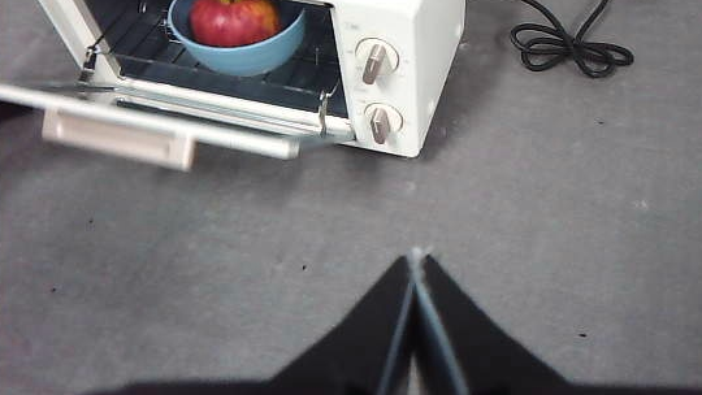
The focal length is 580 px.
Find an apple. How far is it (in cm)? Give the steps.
Position in the image: (226, 18)
Edge pixels: (190, 18), (278, 18)
Span in the image = 278 − 190 = 88 px
Real span ≈ 7.5 cm
Distance from the camera = focal length × real span ÷ span in the image = 580 × 7.5 ÷ 88 = 49.4 cm
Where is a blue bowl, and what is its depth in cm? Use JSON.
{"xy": [258, 57], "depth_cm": 51.8}
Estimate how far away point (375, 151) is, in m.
0.612
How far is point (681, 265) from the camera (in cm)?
52.4
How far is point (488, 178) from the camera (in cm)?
58.9
